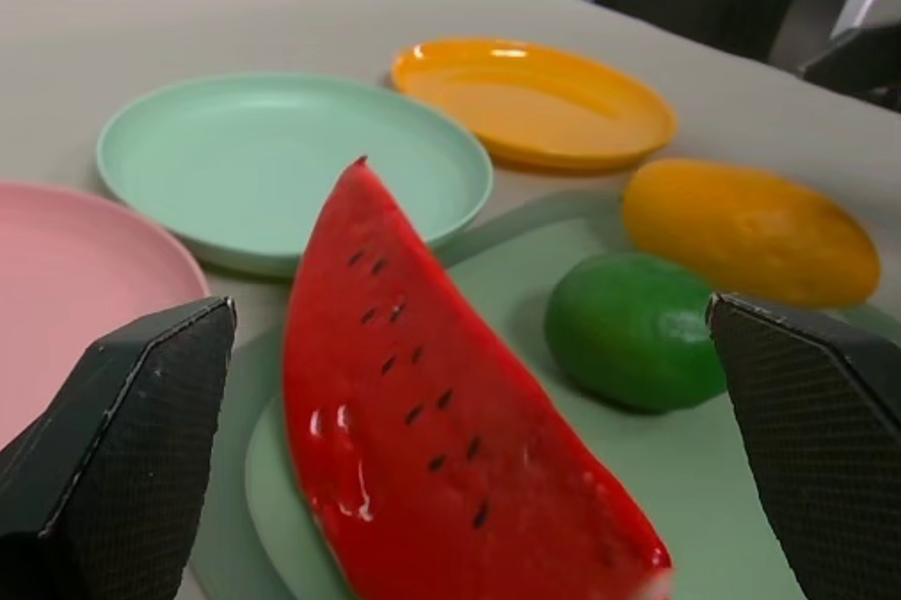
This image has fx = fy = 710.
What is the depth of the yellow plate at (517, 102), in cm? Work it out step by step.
True size ~ 19.1 cm
Edge pixels: (392, 77), (672, 133)
Size in pixels = sqrt((672 - 392)**2 + (133 - 77)**2) = 286 px
Depth = focal length * true size / size in pixels = 710 * 19.1 / 286 = 47.4 cm
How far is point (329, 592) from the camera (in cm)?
18.1
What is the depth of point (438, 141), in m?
0.41
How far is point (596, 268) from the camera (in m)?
0.26
